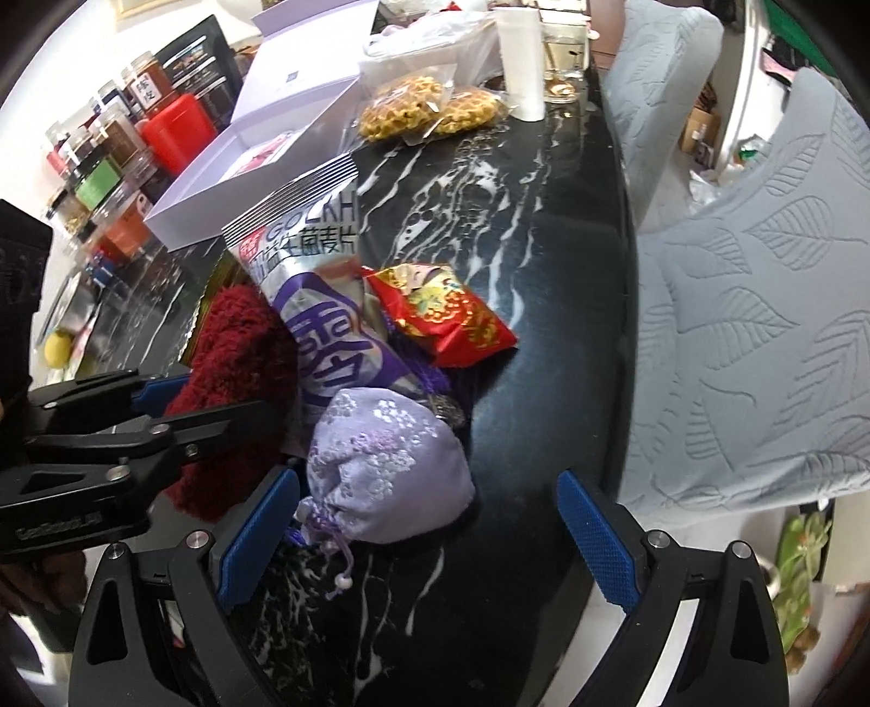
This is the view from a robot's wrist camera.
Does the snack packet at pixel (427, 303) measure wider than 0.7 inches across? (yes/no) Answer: Yes
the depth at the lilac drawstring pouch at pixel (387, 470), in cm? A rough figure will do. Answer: Maybe 10 centimetres.
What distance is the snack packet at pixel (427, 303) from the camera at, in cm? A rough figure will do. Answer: 14 centimetres, roughly.
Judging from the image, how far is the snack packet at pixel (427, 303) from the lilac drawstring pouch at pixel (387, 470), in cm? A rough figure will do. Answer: Roughly 7 centimetres.
